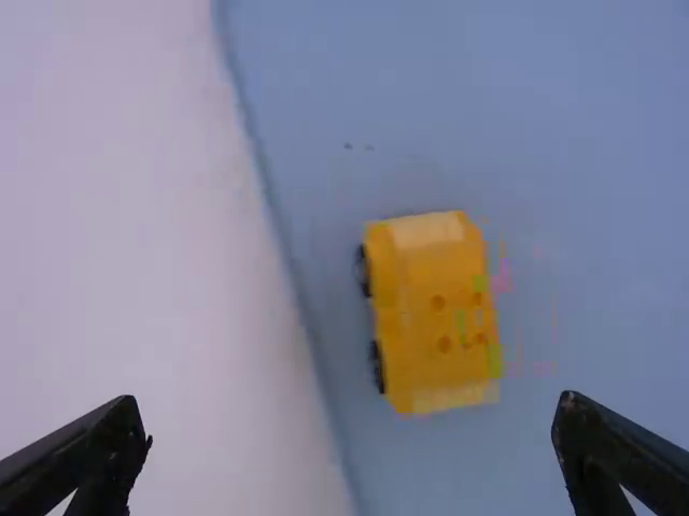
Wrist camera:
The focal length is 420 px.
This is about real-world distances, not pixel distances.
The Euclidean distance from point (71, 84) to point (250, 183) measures 11.2 centimeters.
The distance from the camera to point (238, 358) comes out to 22.8 centimeters.
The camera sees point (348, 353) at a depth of 22.9 centimeters.
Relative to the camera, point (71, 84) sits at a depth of 22.9 centimeters.
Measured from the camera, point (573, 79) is 24.3 centimeters away.
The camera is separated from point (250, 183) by 23.2 centimeters.
